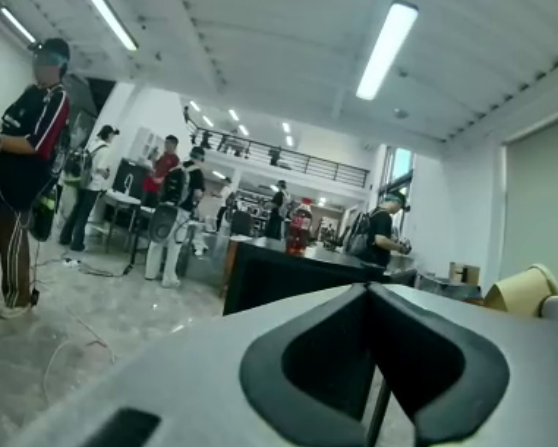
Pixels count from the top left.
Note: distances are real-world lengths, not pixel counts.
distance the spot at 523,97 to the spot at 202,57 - 12.6 ft.
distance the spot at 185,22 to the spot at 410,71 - 8.3 ft.
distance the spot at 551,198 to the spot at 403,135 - 7.2 ft.
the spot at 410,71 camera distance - 5.2 ft.
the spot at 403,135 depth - 9.0 ft.
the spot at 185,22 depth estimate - 6.2 ft.
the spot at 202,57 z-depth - 8.1 ft.
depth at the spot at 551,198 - 3.5 ft.
